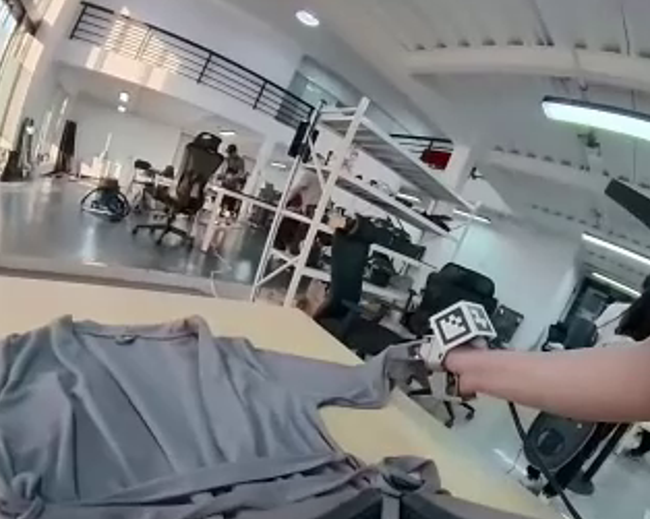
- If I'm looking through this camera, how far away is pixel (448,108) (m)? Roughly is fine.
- Estimated at 3.31 metres.
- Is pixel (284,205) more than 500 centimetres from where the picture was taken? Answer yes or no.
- No.
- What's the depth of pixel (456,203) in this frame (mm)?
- 3475 millimetres or so.
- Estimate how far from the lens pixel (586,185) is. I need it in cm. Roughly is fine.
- Its depth is about 297 centimetres.
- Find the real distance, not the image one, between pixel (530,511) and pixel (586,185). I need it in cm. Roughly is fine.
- Around 399 centimetres.
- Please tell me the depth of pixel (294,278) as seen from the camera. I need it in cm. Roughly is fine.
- About 243 centimetres from the camera.
